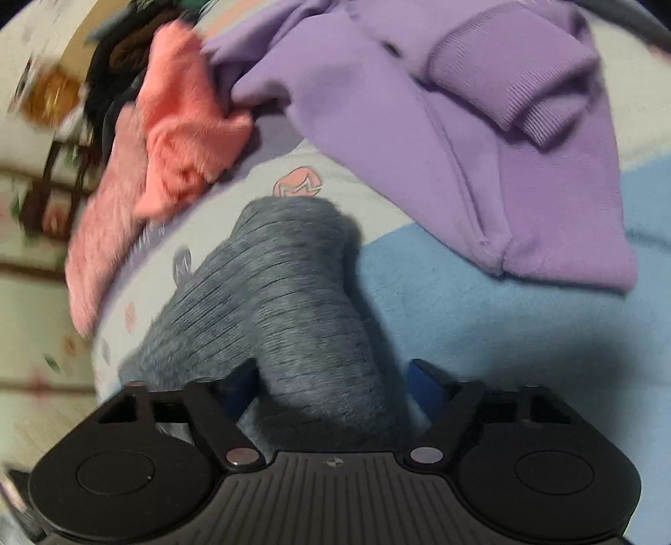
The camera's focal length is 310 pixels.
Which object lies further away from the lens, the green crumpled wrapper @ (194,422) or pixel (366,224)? There isn't a green crumpled wrapper in this view.
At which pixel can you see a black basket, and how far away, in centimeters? This photo doesn't show any black basket.
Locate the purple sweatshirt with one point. (461,125)
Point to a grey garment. (289,302)
